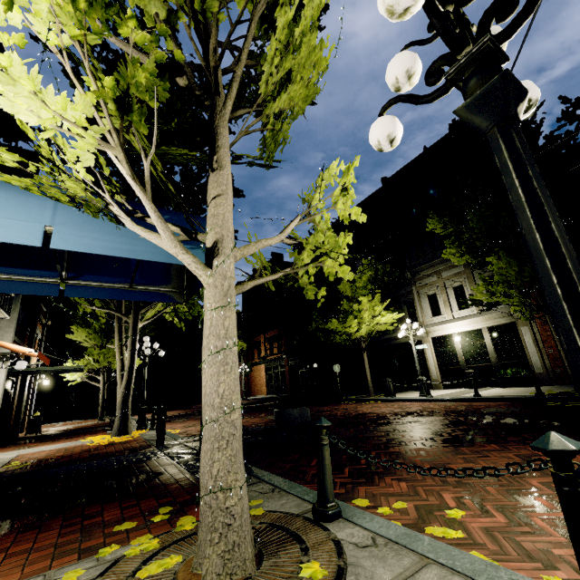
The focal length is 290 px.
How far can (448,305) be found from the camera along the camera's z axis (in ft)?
54.4

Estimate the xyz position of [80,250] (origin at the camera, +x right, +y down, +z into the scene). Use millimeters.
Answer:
(-2490, -468, 3441)

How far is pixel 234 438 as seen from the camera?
2338 millimetres

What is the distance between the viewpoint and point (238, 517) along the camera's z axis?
2141 millimetres

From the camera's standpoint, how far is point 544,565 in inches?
81.0

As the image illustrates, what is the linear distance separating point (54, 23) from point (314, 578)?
3725mm

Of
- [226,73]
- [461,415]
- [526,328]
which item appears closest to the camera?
[226,73]

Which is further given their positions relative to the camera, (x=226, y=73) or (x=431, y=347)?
(x=431, y=347)

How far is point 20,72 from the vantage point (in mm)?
1716

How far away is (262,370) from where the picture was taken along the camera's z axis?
3425cm

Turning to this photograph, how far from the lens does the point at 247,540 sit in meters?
2.12

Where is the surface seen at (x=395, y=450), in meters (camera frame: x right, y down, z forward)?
(1.96, 2.98, 5.37)

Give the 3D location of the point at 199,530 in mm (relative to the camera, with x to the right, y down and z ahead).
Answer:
(-682, 1820, 2193)

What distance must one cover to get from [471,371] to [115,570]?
16588mm

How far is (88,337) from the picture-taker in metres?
18.4

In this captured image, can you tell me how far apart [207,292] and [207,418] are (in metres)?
1.10

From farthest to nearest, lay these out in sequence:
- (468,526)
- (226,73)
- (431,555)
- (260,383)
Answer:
(260,383), (226,73), (468,526), (431,555)

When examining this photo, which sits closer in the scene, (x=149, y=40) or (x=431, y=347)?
(x=149, y=40)

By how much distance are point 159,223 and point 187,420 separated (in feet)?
50.7

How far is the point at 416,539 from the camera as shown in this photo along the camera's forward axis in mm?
2234

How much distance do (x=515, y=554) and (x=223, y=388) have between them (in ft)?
8.41

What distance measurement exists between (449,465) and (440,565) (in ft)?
9.28

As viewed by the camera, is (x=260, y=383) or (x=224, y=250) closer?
(x=224, y=250)
